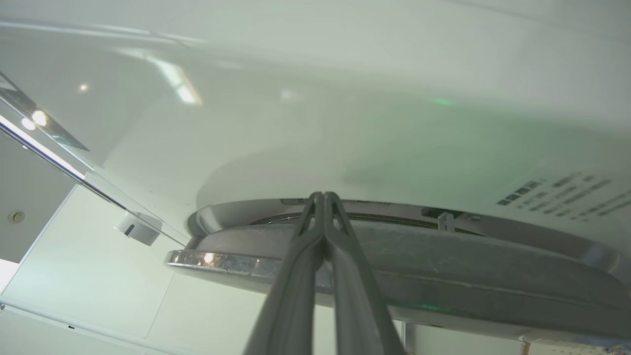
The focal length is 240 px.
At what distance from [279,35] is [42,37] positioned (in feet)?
0.287

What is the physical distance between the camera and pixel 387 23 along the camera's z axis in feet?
0.255

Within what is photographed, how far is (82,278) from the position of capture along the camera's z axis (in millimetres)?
915

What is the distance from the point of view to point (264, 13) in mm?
83

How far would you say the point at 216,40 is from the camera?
0.080 meters

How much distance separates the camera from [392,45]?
7.6 cm

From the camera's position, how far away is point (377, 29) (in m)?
0.078

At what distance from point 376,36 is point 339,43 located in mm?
12

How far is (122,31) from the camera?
0.081 meters

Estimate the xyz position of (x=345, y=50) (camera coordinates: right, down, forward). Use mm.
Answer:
(10, -45, 76)

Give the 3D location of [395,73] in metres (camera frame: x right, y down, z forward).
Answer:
(0.024, -0.036, 0.074)

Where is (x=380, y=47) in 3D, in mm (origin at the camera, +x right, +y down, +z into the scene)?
(20, -46, 76)

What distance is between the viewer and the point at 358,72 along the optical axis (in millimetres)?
75

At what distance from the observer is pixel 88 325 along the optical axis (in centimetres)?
86.5
